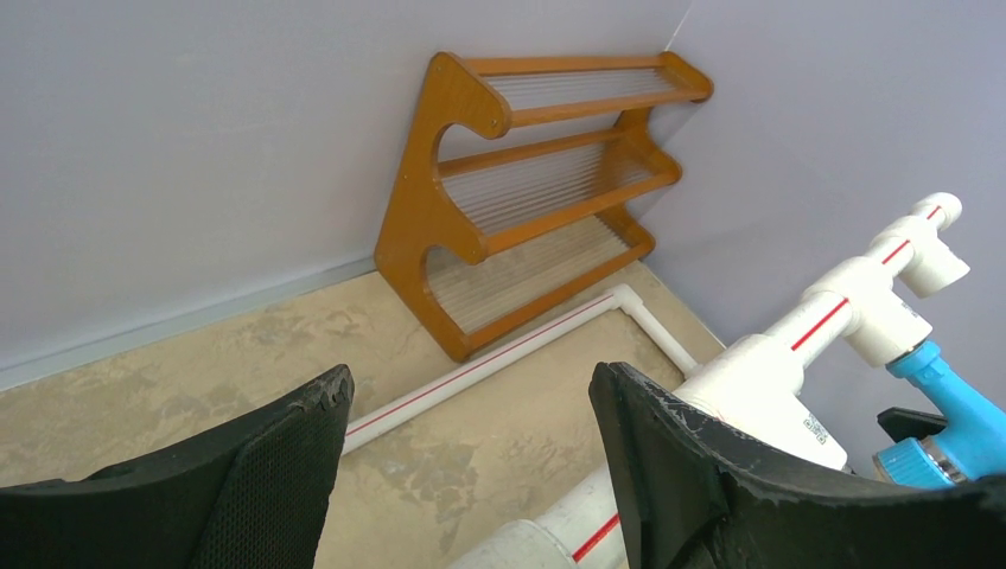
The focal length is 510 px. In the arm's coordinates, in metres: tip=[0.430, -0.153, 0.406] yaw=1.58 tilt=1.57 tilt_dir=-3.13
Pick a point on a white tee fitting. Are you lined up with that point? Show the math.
White tee fitting: at (885, 331)
Going straight down, the gripper lands: below the picture
Gap right in the picture ≈ 0.236 m
Gap up in the picture ≈ 0.091 m
Picture right, in the arm's axes = (cos(yaw), sin(yaw)) = (cos(1.58), sin(1.58)) = (-0.009, 1.000)
Picture up, in the arm's axes = (-sin(yaw), cos(yaw)) = (-1.000, -0.009)
Move = gap right × picture right + gap up × picture up = 0.236 × (-0.009, 1.000) + 0.091 × (-1.000, -0.009) = (-0.093, 0.235) m
New position = tip + move = (0.430, -0.153) + (-0.093, 0.235) = (0.337, 0.082) m
Length of the move = √((-0.093)² + 0.235²) = 0.253 m
Lined up (within 0.02 m)? 0.253 ≥ 0.02, so no
